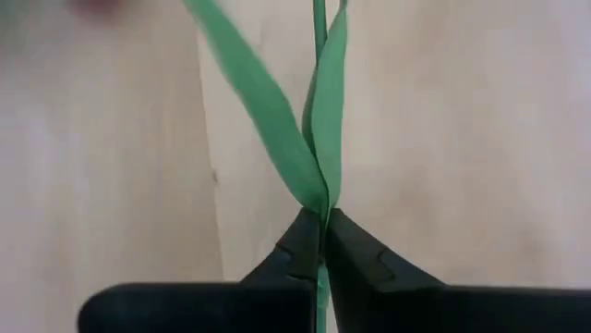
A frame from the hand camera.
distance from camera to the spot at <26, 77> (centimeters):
16.8
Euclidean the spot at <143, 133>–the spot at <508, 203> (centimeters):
21.9
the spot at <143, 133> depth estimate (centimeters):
16.9
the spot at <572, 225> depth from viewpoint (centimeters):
18.1
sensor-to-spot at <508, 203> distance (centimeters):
17.9
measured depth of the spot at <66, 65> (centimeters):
17.0
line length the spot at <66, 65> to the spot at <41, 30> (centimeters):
2.6
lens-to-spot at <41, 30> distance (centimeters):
17.1
